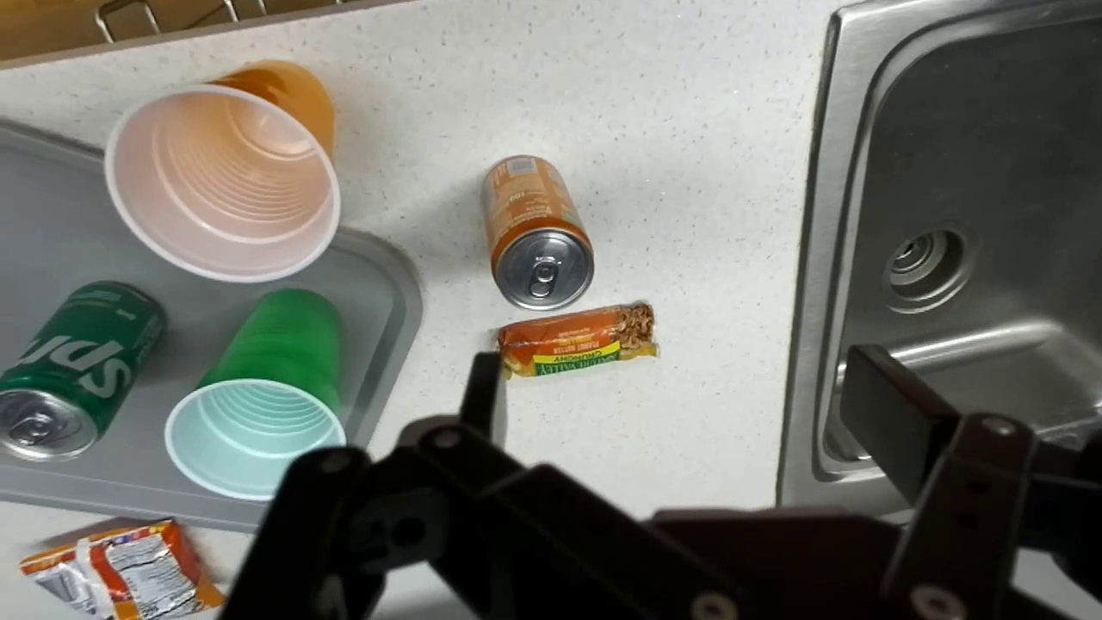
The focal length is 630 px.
Prompt: how wide the orange can @ <537, 239> is? Measure in centimeters.
Response: 5.2

Prompt: Is it the snack @ <575, 341> or the green soda can @ <66, 381> that's closer to the camera?
Response: green soda can

Prompt: need distance the snack @ <575, 341> to the green cup @ <254, 418>
Measure in centimeters.
Response: 22.3

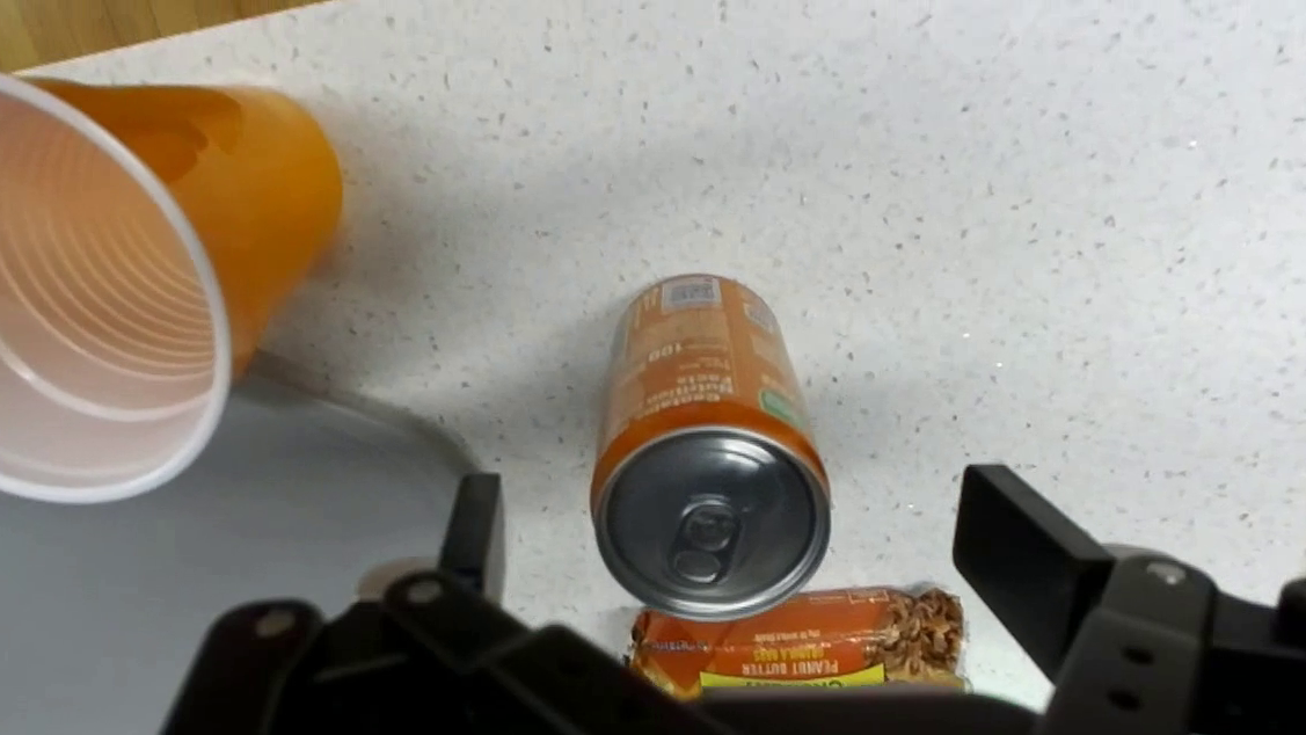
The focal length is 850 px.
Prompt: how wide the can is? Measure in centimeters.
Response: 4.9

